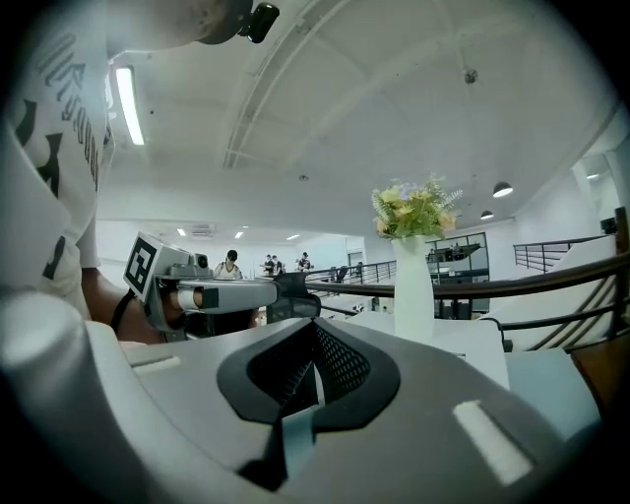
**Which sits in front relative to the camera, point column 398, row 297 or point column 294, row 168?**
point column 398, row 297

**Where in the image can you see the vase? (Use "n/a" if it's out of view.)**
column 412, row 285

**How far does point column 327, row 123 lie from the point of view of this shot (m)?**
2.16 m

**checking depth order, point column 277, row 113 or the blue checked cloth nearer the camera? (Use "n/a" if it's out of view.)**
n/a

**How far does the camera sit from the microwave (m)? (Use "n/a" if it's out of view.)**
n/a

